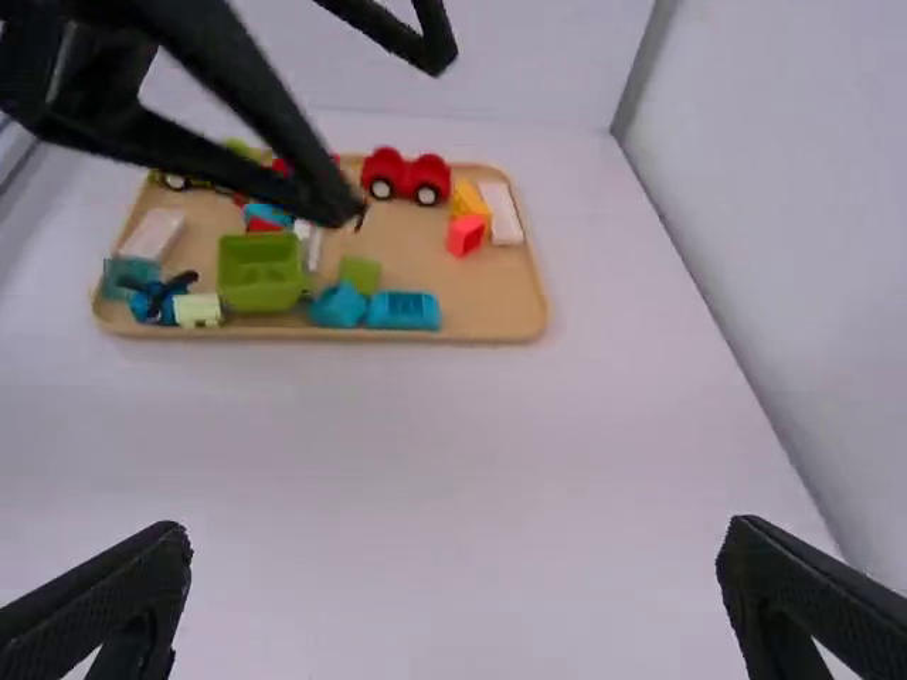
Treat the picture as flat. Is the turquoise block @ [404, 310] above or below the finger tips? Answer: The turquoise block @ [404, 310] appears above the finger tips in the picture.
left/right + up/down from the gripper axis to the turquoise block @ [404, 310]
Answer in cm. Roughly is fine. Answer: The in-plane displacement from the gripper axis to the turquoise block @ [404, 310] amounts to 4 centimetres to the left and 10 centimetres down.
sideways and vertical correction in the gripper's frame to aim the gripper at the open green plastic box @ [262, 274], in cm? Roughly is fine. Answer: You'd move 17 centimetres to the left and 8 centimetres down.
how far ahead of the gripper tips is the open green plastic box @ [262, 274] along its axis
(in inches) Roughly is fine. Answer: That'd be 15 inches.
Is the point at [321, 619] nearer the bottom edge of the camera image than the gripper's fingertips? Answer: Yes.
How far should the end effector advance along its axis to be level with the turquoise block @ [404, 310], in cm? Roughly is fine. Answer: About 36 centimetres.
